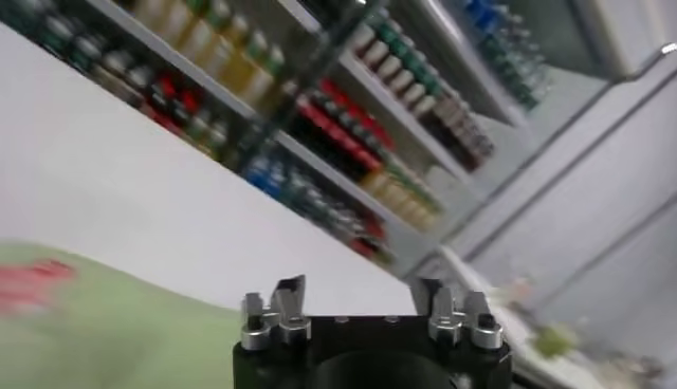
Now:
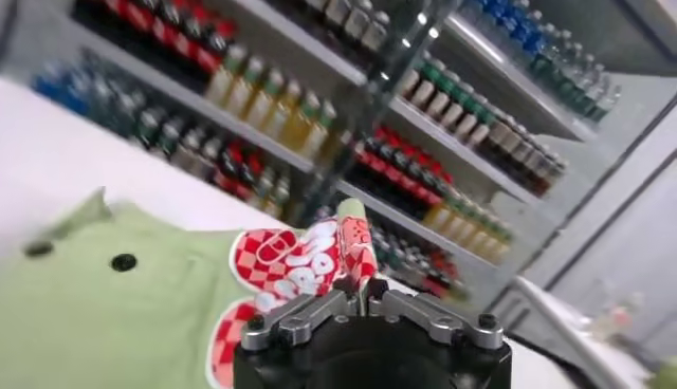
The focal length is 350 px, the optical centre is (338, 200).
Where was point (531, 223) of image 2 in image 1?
[458, 198]
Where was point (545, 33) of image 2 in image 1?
[498, 13]
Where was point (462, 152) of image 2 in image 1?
[406, 120]
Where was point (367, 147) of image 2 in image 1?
[312, 101]
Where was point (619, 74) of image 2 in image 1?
[554, 68]
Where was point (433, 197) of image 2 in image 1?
[372, 161]
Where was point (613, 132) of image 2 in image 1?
[540, 122]
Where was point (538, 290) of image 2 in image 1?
[458, 260]
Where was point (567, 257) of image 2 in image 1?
[485, 234]
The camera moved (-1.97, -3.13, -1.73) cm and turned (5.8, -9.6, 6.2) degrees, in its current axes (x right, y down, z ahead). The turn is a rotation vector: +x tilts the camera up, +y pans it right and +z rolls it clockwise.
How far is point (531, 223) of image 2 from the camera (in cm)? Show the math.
Same point in image 1: (458, 198)
Lens distortion: small
Corrected for the turn = (458, 198) rotated by (-5.8, 9.6, -6.2) degrees = (530, 217)
Disparity in y = 217 - 223 = -6 px, too small to triangulate
Estimated depth ≈ 157.1 cm
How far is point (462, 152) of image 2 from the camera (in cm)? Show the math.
Same point in image 1: (406, 120)
Lens distortion: small
Corrected for the turn = (406, 120) rotated by (-5.8, 9.6, -6.2) degrees = (460, 144)
Disparity in y = 144 - 152 = -8 px, too small to triangulate
Estimated depth ≈ 137.2 cm
